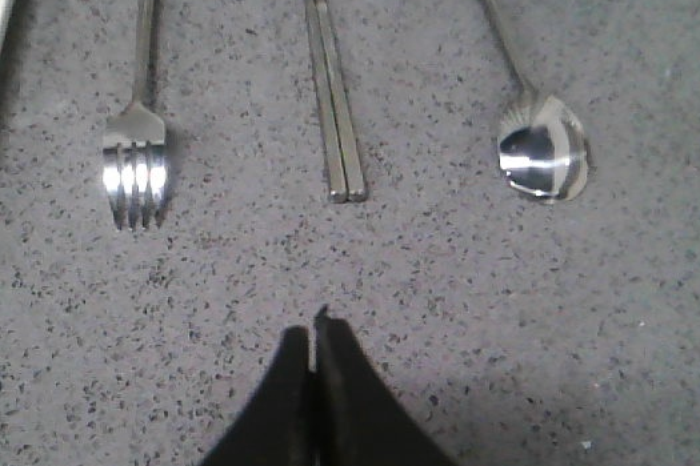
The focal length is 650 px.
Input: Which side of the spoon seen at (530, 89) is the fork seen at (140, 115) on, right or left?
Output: Left.
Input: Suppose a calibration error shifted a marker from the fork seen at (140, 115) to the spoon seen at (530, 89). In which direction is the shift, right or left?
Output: Right.
